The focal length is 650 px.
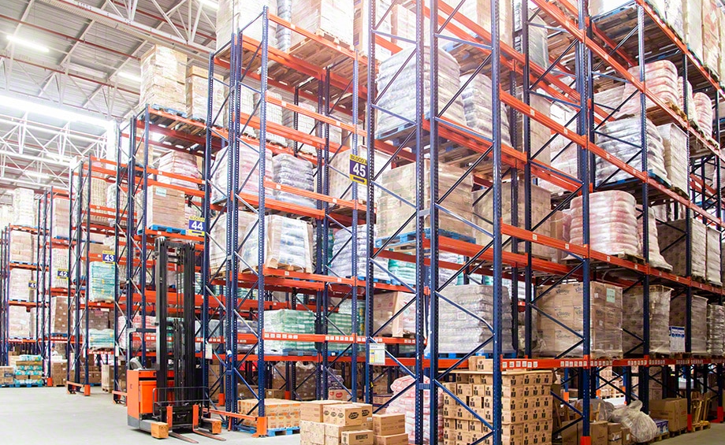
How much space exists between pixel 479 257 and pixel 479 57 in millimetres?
3284

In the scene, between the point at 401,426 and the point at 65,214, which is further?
the point at 65,214

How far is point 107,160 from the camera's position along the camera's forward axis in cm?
1637

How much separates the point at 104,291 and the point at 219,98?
592 cm

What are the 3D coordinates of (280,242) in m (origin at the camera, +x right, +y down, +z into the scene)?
(-1.35, 0.34, 10.66)

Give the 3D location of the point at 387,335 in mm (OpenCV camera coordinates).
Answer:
(468, 2137, 12191)

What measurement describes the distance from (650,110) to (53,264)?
667 inches

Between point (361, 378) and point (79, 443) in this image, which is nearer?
point (79, 443)

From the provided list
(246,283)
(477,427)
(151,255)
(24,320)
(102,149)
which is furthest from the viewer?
(102,149)

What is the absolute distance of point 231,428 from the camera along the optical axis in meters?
10.4

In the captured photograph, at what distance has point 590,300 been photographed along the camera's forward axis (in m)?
8.98

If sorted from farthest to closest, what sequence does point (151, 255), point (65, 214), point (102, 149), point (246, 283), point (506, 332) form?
point (102, 149) > point (65, 214) > point (151, 255) > point (246, 283) > point (506, 332)

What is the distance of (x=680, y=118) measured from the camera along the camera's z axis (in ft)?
40.5

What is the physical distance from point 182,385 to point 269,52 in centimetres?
584

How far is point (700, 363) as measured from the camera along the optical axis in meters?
12.3

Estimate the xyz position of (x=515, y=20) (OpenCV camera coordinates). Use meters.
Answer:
(2.49, -3.28, 10.50)

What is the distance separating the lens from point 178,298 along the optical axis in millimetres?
10541

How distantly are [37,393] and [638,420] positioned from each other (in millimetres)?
14977

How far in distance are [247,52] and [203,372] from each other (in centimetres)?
577

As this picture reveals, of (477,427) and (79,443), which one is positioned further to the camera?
(79,443)

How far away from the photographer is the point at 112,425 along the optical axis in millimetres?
10759

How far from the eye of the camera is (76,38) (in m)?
19.7

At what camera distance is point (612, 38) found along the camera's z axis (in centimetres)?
1235
